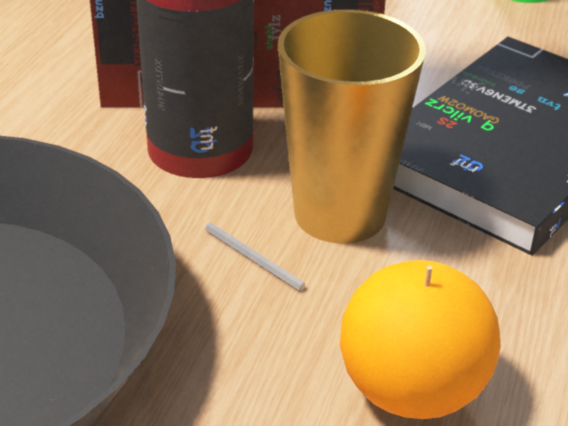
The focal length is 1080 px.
> In the actual world, the cup seen at <346, 117> is how far from the book seen at <494, 145>, in centimetres? Leave out the unit.
14.1
> In the actual world, the spot at pixel <487, 219> is how far from the spot at pixel <487, 80>, in centimetres? Leave out the unit.
12.9
> In the actual world, the spot at pixel <368, 388> is how far from the spot at pixel <472, 24>, in centimetres? Leave out the unit.
40.0
> In the actual world, the spot at pixel <55, 342> is how far from the spot at pixel <169, 125>, in centimetres? Leave out the unit.
15.5
> Work out how far the book seen at <494, 145> is from the camera's viewpoint. Give it in centimetres. Leave out the unit.
64.5
> Is the separation between the cup seen at <346, 117> and the camera under 26cm? Answer yes or no.
no
> I'd like the distance from the camera to the spot at pixel <472, 24>. Give it in centimetres. Leave out the unit.
80.2
> Tell me which of the spot at pixel <487, 80> and the spot at pixel <487, 219> sits nearer to the lens.
spot at pixel <487, 219>
